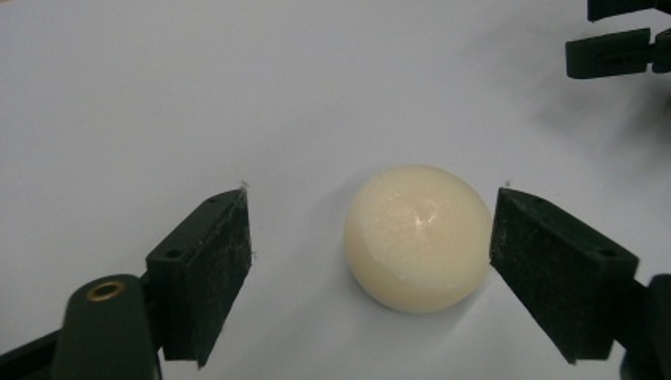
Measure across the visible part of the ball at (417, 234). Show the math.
Actual size: about 6.6 cm
Endpoints: (417, 165), (417, 312)
Apparent size = 312 - 165 = 147 px
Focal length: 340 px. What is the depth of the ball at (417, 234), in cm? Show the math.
Distance from the camera = focal length * actual size / apparent size = 340 * 6.6 / 147 = 15.3 cm
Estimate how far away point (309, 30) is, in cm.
28.2
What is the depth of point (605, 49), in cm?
19.6
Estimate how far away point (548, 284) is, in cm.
7.7
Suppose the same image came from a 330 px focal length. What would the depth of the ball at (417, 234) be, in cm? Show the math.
Distance from the camera = focal length * actual size / apparent size = 330 * 6.6 / 147 = 14.8 cm
